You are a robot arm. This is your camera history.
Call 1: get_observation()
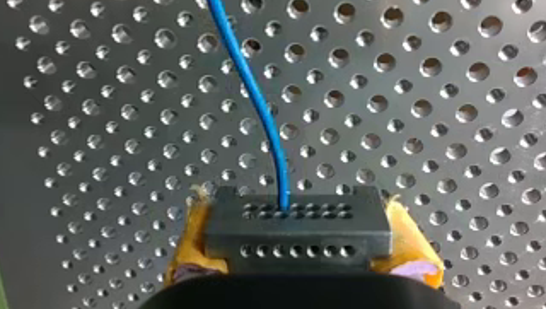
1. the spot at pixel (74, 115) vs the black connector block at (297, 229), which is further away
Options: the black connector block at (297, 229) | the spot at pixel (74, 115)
the spot at pixel (74, 115)
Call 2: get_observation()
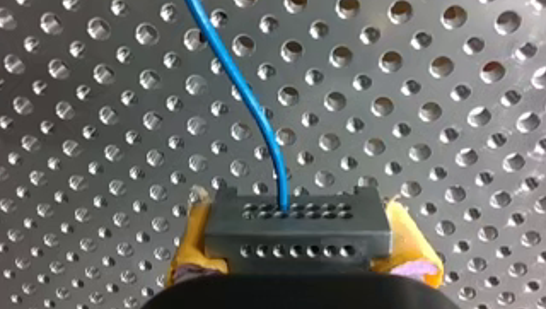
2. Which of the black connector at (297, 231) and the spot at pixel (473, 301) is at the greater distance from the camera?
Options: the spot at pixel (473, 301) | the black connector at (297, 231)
the spot at pixel (473, 301)
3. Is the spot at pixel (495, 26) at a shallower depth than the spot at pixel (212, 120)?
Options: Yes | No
Yes
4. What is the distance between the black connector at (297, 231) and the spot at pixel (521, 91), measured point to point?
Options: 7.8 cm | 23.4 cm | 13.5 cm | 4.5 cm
13.5 cm
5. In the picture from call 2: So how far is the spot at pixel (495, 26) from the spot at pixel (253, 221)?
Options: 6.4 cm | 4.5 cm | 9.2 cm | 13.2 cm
13.2 cm
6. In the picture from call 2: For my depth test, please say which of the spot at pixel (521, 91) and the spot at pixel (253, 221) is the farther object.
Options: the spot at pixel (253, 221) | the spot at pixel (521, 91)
the spot at pixel (521, 91)
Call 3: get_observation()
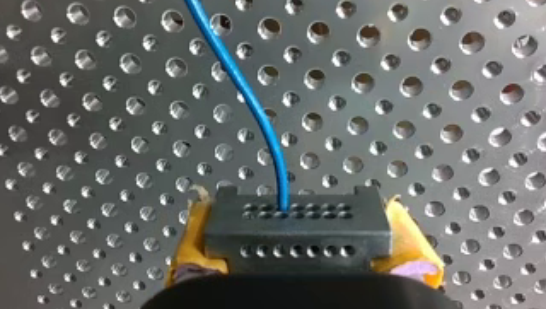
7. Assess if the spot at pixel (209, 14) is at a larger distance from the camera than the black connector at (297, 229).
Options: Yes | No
Yes
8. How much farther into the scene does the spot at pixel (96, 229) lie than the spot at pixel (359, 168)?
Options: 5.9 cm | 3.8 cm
3.8 cm
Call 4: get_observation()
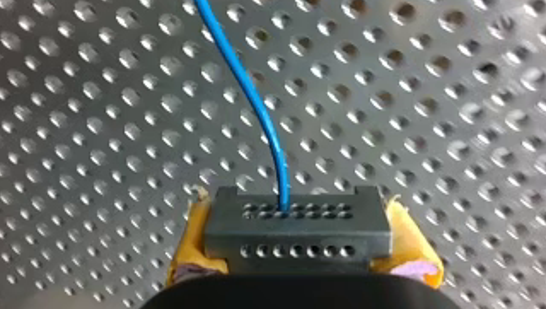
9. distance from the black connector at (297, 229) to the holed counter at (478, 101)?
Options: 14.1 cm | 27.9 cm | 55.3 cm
14.1 cm
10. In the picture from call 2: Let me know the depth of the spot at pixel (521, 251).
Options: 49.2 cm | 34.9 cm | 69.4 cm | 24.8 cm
24.8 cm
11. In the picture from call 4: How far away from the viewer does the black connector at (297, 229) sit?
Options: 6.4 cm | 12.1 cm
12.1 cm
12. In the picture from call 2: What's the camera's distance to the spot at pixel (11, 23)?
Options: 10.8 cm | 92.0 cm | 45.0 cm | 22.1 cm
22.1 cm
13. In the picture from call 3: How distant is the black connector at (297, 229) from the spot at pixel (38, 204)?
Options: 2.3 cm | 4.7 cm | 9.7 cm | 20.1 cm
20.1 cm
